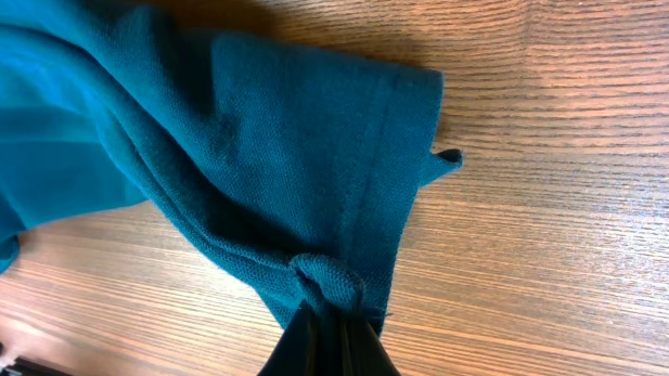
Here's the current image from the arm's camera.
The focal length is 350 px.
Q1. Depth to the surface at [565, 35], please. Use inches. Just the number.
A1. 5.1

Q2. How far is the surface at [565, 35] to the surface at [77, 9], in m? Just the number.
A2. 0.211

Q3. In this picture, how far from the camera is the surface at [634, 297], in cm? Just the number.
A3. 16.8

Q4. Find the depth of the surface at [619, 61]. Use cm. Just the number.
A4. 12.7

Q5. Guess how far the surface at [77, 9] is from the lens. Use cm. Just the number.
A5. 16.3

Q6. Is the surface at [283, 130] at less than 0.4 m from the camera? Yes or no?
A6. Yes

